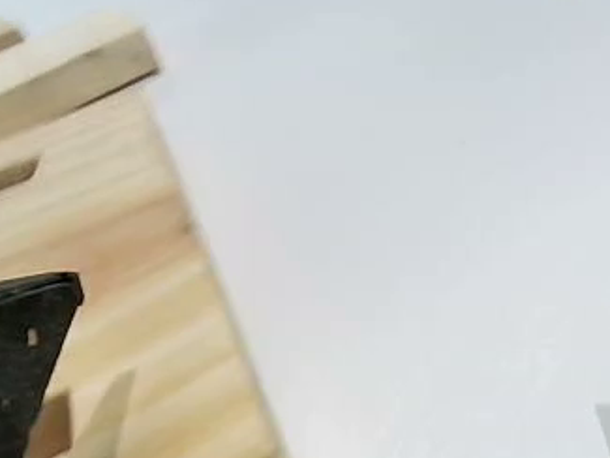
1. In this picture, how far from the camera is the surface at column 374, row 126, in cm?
19
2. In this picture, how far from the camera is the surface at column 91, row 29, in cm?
24
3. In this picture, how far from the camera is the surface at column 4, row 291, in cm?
9
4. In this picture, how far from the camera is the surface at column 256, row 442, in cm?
9
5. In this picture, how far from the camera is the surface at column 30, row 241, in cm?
15
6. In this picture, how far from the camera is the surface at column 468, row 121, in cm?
18
